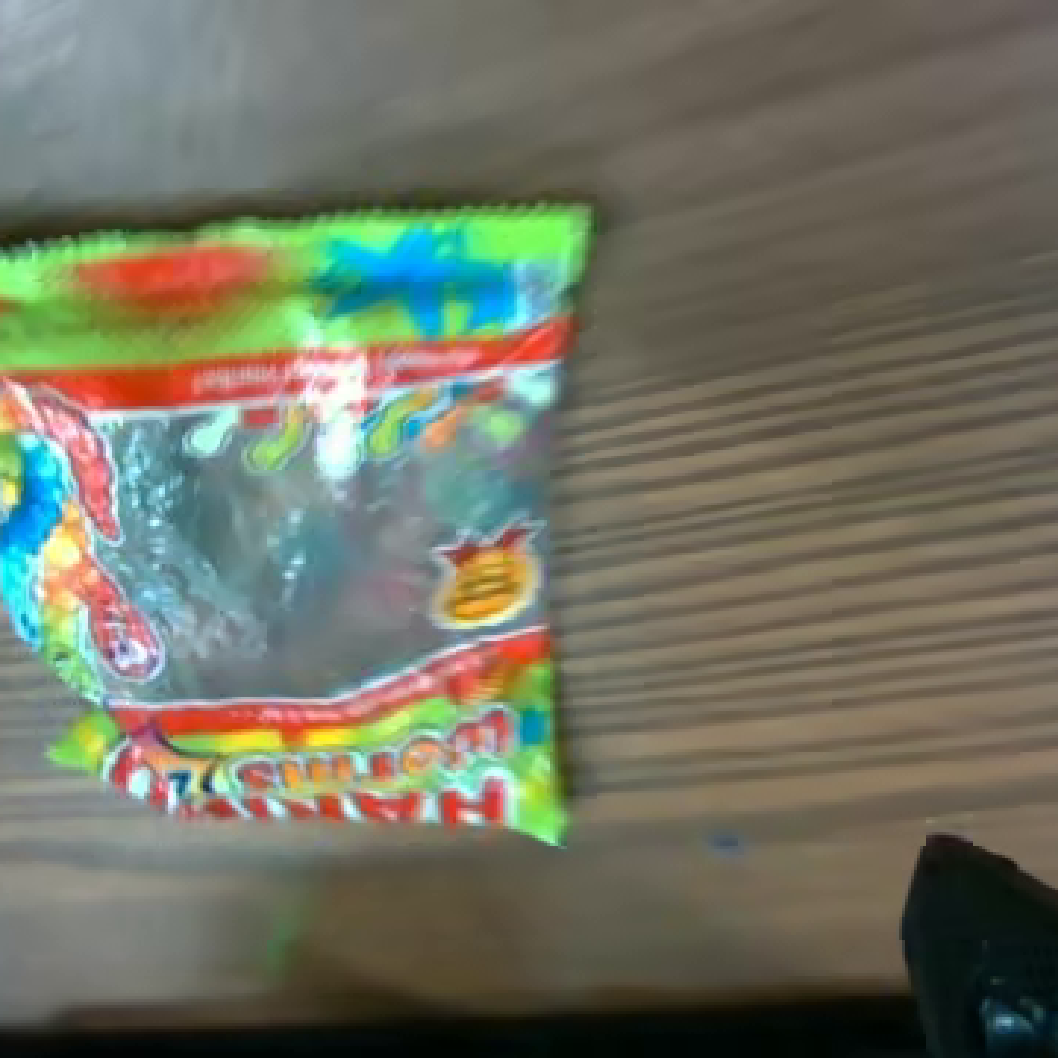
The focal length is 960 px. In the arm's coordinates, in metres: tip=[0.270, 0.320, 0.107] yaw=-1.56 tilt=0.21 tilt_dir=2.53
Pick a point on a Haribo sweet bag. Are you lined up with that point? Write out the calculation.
Haribo sweet bag: at (283, 515)
Spot straight below the gripper: (519, 394)
Offset right in the picture ≈ -0.044 m
Offset up in the picture ≈ -0.022 m
Picture right, in the arm's axes = (cos(yaw), sin(yaw)) = (cos(-1.56), sin(-1.56)) = (0.011, -1.000)
Picture up, in the arm's axes = (-sin(yaw), cos(yaw)) = (1.000, 0.011)
Move = offset right × picture right + offset up × picture up = -0.044 × (0.011, -1.000) + (-0.022) × (1.000, 0.011) = (-0.022, 0.044) m
New position = tip + move = (0.270, 0.320) + (-0.022, 0.044) = (0.248, 0.364) m
Length of the move = √((-0.022)² + 0.044²) = 0.049 m
Lined up (within 0.02 m)? 0.049 ≥ 0.02, so no
